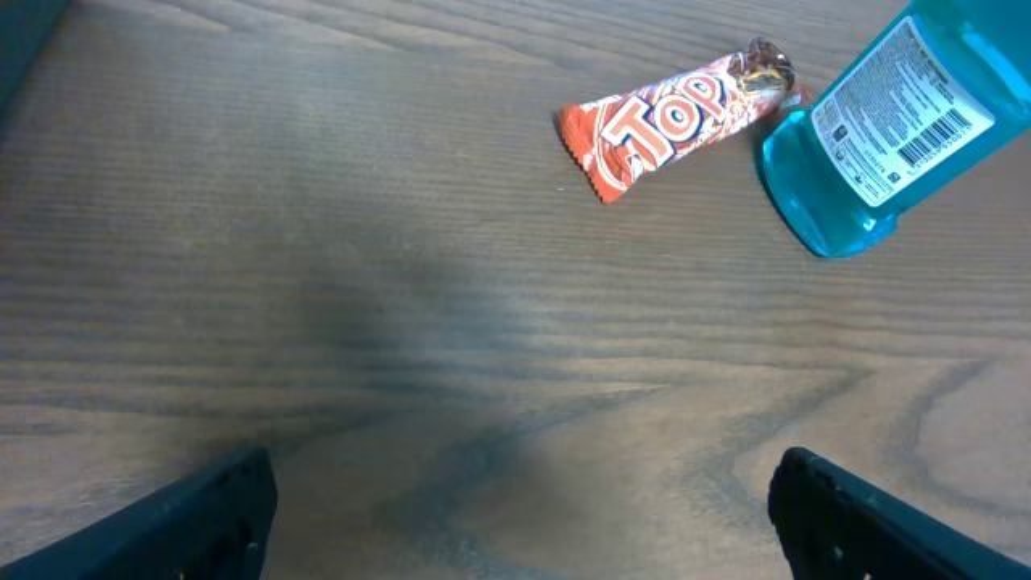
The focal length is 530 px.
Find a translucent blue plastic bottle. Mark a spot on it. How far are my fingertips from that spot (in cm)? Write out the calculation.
Where the fingertips would meet: pixel (513, 476), depth ≈ 9.5 cm
Translucent blue plastic bottle: pixel (925, 105), depth ≈ 20.7 cm
Forward = object depth - fingertip depth = 20.7 - 9.5 = 11.2 cm
Right of the fingertips ≈ 16.3 cm
Down from the fingertips ≈ -10.8 cm
Distance = √(forward² + right² + down²) = √(11.2² + 16.3² + (-10.8)²) = 22.5 cm
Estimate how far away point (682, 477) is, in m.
0.199
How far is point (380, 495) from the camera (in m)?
0.169
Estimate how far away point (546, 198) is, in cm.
24.2
